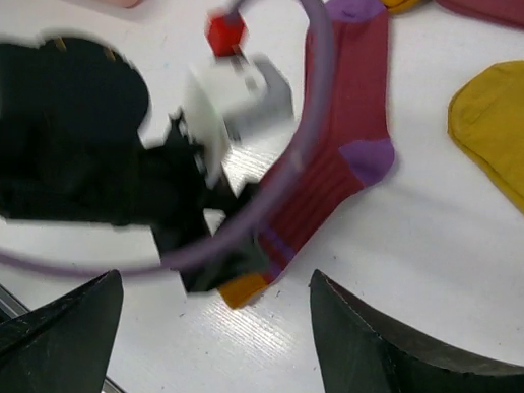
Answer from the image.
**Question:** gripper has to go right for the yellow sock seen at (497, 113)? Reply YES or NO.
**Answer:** YES

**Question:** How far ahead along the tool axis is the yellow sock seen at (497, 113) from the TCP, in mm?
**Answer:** 200mm

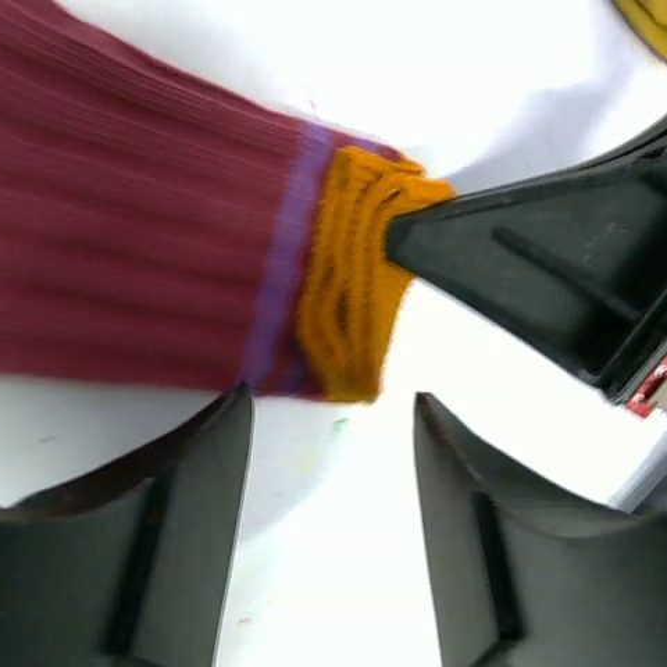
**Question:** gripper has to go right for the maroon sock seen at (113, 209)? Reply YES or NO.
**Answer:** NO

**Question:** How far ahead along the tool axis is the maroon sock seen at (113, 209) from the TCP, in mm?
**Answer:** 20mm

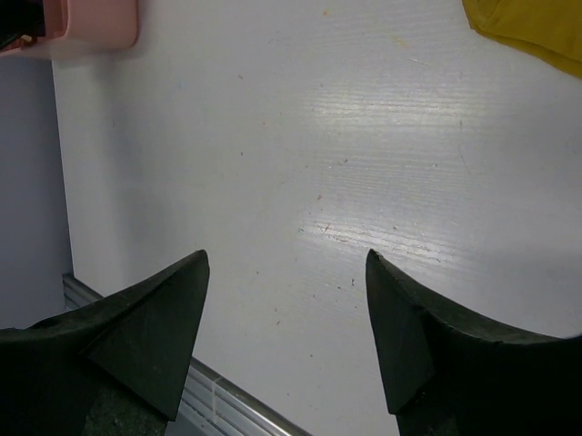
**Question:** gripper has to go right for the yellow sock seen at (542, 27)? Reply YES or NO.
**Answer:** YES

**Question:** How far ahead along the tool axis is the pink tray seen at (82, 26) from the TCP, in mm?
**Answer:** 340mm

